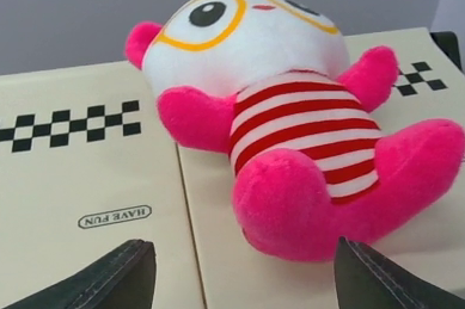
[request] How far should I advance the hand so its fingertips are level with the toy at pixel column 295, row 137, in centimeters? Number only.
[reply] 7.3
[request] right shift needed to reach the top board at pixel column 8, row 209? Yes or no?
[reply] No.
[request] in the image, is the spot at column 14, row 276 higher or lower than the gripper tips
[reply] Lower.
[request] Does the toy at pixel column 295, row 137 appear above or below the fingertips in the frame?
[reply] Above.
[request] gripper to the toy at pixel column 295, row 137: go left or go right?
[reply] right
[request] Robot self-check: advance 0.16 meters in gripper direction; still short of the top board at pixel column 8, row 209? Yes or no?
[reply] No.
